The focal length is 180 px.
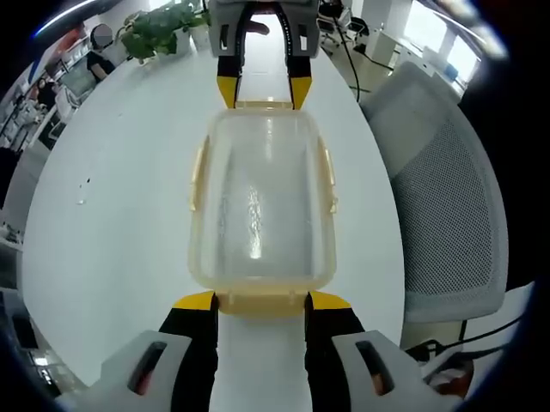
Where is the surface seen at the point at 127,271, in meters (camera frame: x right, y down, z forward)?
(-0.209, 0.094, 0.194)

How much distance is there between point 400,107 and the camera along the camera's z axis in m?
0.25

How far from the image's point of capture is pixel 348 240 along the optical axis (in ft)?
0.71

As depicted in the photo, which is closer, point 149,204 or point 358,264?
point 358,264

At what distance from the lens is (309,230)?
19.1 cm

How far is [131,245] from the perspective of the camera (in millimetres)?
209

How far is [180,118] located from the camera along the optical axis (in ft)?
0.99

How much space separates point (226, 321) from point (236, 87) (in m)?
0.26

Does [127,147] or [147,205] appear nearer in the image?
[147,205]

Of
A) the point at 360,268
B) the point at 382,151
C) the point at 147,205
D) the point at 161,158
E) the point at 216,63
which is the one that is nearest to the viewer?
the point at 360,268

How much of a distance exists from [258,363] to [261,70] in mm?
585

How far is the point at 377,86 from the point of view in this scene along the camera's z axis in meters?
0.27

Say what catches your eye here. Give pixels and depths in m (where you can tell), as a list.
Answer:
- yellow end latch [262,302]: 0.111 m
- white table [111,215]
- green plant [163,26]
- grey mesh chair [447,189]
- clear plastic container [262,206]
- yellow side latches [197,176]

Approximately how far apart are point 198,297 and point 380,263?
223 mm

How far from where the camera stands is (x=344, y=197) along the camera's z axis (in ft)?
0.79

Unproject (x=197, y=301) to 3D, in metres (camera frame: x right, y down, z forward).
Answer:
(-0.041, 0.052, 0.086)

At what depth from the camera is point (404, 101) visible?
23.6cm
